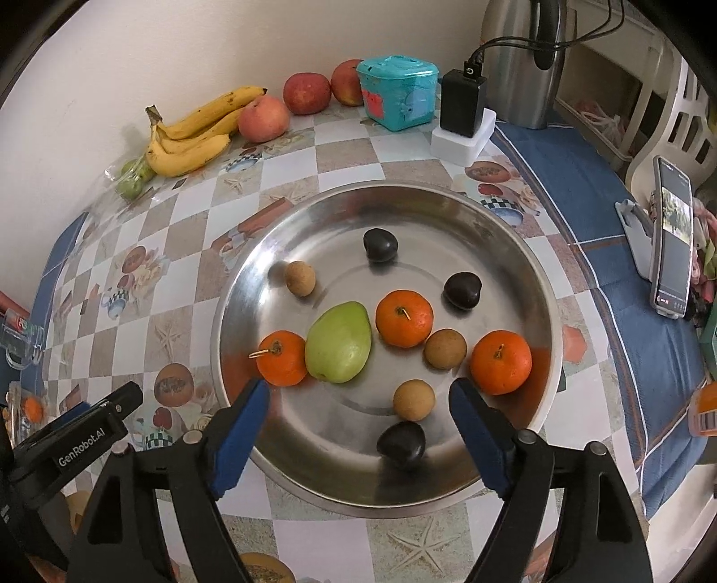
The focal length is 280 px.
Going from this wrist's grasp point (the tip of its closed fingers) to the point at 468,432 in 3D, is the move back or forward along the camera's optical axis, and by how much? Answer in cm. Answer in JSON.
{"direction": "back", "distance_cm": 4.3}

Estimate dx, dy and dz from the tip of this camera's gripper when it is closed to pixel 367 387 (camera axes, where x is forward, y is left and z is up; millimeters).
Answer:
(50, -6, -16)

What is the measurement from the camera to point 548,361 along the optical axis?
0.456 ft

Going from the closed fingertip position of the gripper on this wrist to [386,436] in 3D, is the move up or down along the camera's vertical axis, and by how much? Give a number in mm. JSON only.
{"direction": "down", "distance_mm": 38}

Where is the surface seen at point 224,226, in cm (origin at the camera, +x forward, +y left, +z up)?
(25.9, 14.1, 8.7)

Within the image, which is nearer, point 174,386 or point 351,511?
point 351,511

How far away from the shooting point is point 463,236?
20.3cm

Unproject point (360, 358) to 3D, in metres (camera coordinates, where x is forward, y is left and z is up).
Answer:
(0.160, -0.002, -0.029)

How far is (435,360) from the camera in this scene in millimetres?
164

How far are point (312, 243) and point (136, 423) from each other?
244 millimetres

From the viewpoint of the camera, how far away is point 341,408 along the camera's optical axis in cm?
17.5

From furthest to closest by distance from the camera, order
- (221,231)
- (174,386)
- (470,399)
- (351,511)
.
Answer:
(221,231)
(174,386)
(351,511)
(470,399)

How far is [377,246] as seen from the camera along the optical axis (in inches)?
7.92

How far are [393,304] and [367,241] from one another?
0.202ft

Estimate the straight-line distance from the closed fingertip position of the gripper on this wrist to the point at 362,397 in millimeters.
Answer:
53

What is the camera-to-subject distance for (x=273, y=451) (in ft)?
0.477

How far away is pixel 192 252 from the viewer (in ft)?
0.832

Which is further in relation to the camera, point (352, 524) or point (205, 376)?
point (205, 376)

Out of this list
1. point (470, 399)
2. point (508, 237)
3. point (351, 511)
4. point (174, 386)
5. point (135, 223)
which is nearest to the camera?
point (470, 399)

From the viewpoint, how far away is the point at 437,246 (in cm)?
21.2

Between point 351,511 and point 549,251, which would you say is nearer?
point 351,511

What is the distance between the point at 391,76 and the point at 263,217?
0.209 meters

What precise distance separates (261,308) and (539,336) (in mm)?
203

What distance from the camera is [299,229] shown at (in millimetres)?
213

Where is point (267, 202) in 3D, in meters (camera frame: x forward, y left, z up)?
(0.262, 0.094, 0.111)

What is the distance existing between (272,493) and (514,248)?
24.6cm

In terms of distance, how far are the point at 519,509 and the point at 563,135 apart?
48.4cm
